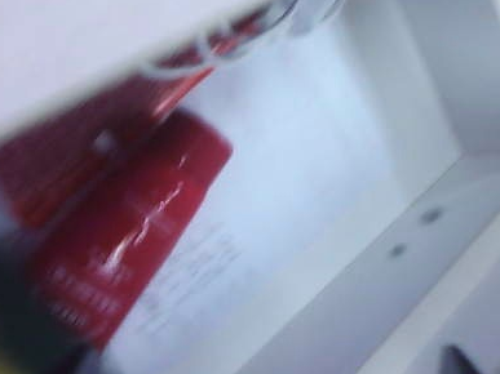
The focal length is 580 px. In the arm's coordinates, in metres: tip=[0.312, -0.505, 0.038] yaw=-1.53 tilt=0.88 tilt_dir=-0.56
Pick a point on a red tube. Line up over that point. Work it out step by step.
Red tube: at (125, 228)
Where the gripper would land: (65, 280)
Error right in the picture ≈ 0.018 m
Error up in the picture ≈ 0.019 m
Picture right, in the arm's axes = (cos(yaw), sin(yaw)) = (cos(-1.53), sin(-1.53)) = (0.041, -0.999)
Picture up, in the arm's axes = (-sin(yaw), cos(yaw)) = (0.999, 0.041)
Move = error right * picture right + error up * picture up = 0.018 * (0.041, -0.999) + 0.019 * (0.999, 0.041) = (0.020, -0.017) m
Goal = tip + move = (0.312, -0.505) + (0.020, -0.017) = (0.332, -0.522) m
Length of the move = sqrt(0.020^2 + (-0.017)^2) = 0.026 m
Lined up before moving (within 0.02 m)? 0.026 >= 0.02, so no
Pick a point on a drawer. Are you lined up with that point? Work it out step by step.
Drawer: at (443, 234)
Where the gripper would land: (65, 280)
Error right in the picture ≈ 0.187 m
Error up in the picture ≈ 0.020 m
Picture right, in the arm's axes = (cos(yaw), sin(yaw)) = (cos(-1.53), sin(-1.53)) = (0.041, -0.999)
Picture up, in the arm's axes = (-sin(yaw), cos(yaw)) = (0.999, 0.041)
Move = error right * picture right + error up * picture up = 0.187 * (0.041, -0.999) + 0.020 * (0.999, 0.041) = (0.028, -0.186) m
Goal = tip + move = (0.312, -0.505) + (0.028, -0.186) = (0.340, -0.691) m
Length of the move = sqrt(0.028^2 + (-0.186)^2) = 0.188 m
Lined up (within 0.02 m)? 0.188 >= 0.02, so no
